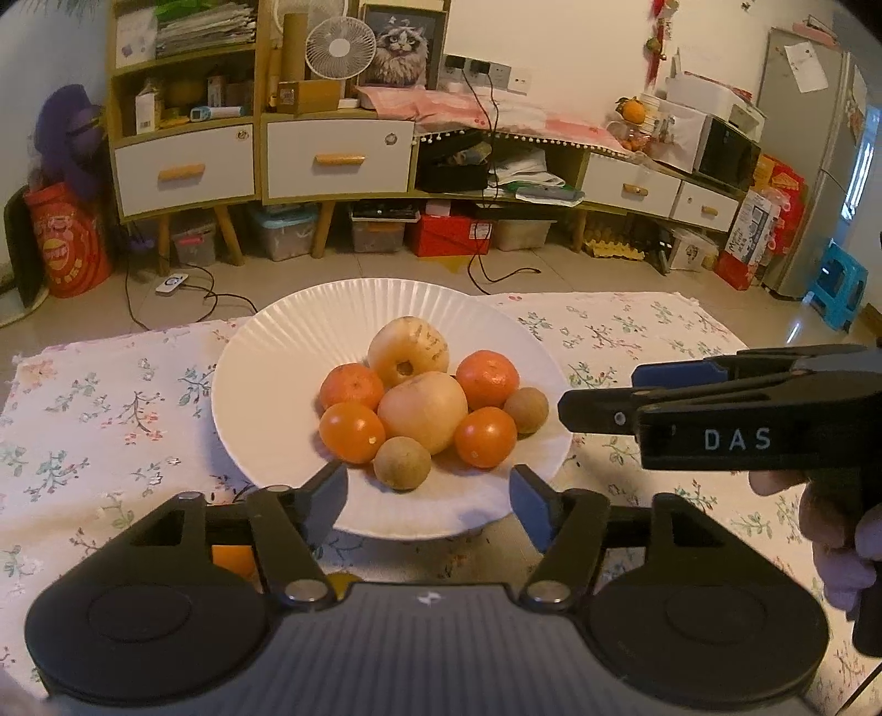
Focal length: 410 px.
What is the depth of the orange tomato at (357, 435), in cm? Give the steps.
Real span ≈ 3.3 cm
Opposite edges: (324, 414), (378, 449)
Apparent span = √((378 - 324)² + (449 - 414)²) = 64 px
Depth = focal length × real span / apparent span = 410 × 3.3 / 64 = 21.1 cm
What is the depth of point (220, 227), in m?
0.927
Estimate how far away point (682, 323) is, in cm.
41.9
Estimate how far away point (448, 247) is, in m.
1.137
